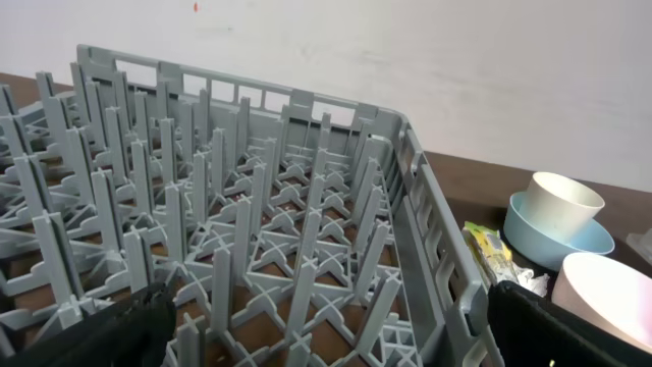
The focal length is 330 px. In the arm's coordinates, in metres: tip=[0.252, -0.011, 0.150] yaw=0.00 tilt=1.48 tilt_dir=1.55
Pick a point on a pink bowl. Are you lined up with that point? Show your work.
Pink bowl: pixel (603, 291)
Where the gripper would land if lowered vertically: below the picture
Offset right in the picture ≈ 0.333 m
Offset up in the picture ≈ 0.176 m
Picture right, in the arm's axes = (cos(yaw), sin(yaw)) = (cos(0.00), sin(0.00)) = (1.000, 0.000)
Picture up, in the arm's axes = (-sin(yaw), cos(yaw)) = (0.000, 1.000)
Move = offset right · picture right + offset up · picture up = 0.333 · (1.000, 0.000) + 0.176 · (0.000, 1.000) = (0.333, 0.176) m
New position = tip + move = (0.252, -0.011) + (0.333, 0.176) = (0.585, 0.165) m
Length of the move = √(0.333² + 0.176²) = 0.377 m
Lined up (within 0.02 m)? 0.377 ≥ 0.02, so no
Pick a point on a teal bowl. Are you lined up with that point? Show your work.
Teal bowl: pixel (546, 251)
Where the gripper would land if lowered vertically: below the picture
Offset right in the picture ≈ 0.285 m
Offset up in the picture ≈ 0.217 m
Picture right, in the arm's axes = (cos(yaw), sin(yaw)) = (cos(0.00), sin(0.00)) = (1.000, 0.000)
Picture up, in the arm's axes = (-sin(yaw), cos(yaw)) = (0.000, 1.000)
Move = offset right · picture right + offset up · picture up = 0.285 · (1.000, 0.000) + 0.217 · (0.000, 1.000) = (0.285, 0.217) m
New position = tip + move = (0.252, -0.011) + (0.285, 0.217) = (0.537, 0.206) m
Length of the move = √(0.285² + 0.217²) = 0.358 m
Lined up (within 0.02 m)? 0.358 ≥ 0.02, so no
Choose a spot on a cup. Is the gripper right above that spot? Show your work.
Cup: pixel (560, 205)
Where the gripper would land if lowered vertically: below the picture
Offset right in the picture ≈ 0.283 m
Offset up in the picture ≈ 0.236 m
Picture right, in the arm's axes = (cos(yaw), sin(yaw)) = (cos(0.00), sin(0.00)) = (1.000, 0.000)
Picture up, in the arm's axes = (-sin(yaw), cos(yaw)) = (0.000, 1.000)
Move = offset right · picture right + offset up · picture up = 0.283 · (1.000, 0.000) + 0.236 · (0.000, 1.000) = (0.283, 0.236) m
New position = tip + move = (0.252, -0.011) + (0.283, 0.236) = (0.535, 0.225) m
Length of the move = √(0.283² + 0.236²) = 0.368 m
Lined up (within 0.02 m)? 0.368 ≥ 0.02, so no
